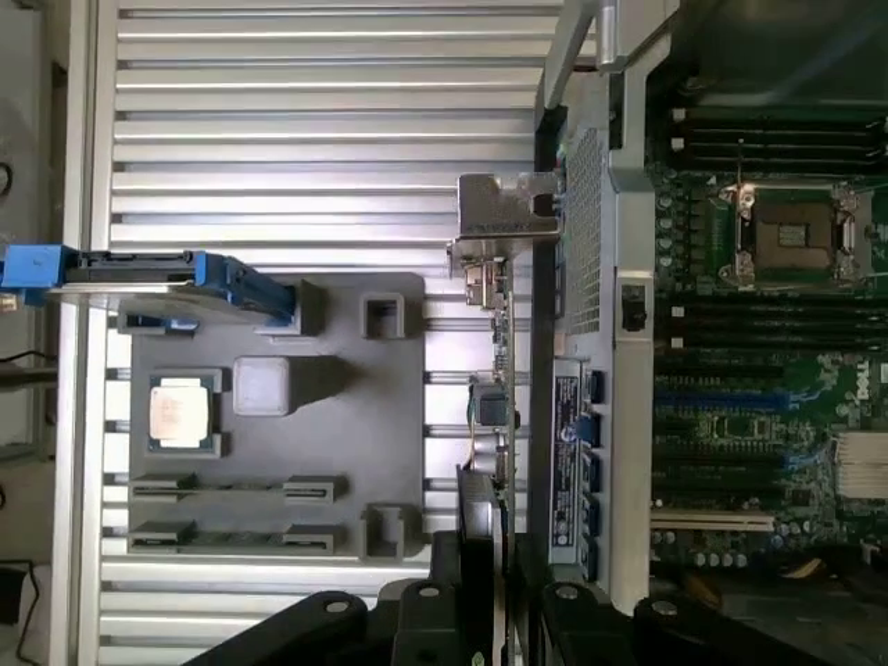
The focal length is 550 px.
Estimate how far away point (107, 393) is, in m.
0.41
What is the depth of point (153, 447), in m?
0.39
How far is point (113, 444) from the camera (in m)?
0.41
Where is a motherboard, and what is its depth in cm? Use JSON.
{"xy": [772, 260], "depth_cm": 38.0}
